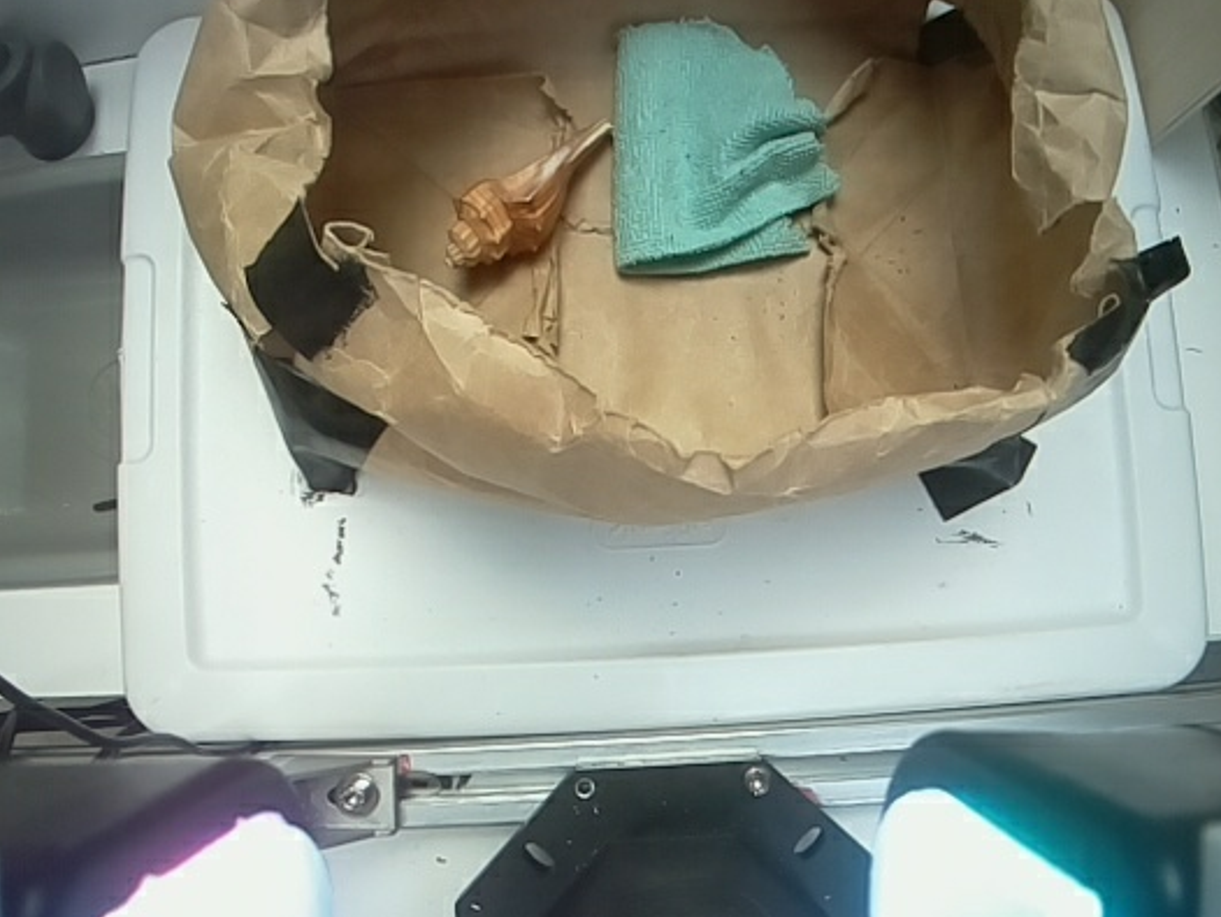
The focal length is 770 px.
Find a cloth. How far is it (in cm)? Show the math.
Location: (706, 145)
Edge pixels: (726, 26), (726, 268)
Size in the image = 268 - 26 = 242 px
Actual size: about 9.2 cm
Depth = focal length * actual size / size in the image = 770 * 9.2 / 242 = 29.3 cm
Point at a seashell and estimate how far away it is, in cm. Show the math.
Location: (518, 198)
Edge pixels: (518, 171), (550, 236)
Size in the image = sqrt((550 - 518)^2 + (236 - 171)^2) = 72 px
Actual size: about 2.6 cm
Depth = focal length * actual size / size in the image = 770 * 2.6 / 72 = 27.8 cm
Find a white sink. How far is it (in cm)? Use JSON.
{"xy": [5, 409], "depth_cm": 36.8}
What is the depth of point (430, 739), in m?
0.286
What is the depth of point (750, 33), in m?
0.288
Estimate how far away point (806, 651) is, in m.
0.280
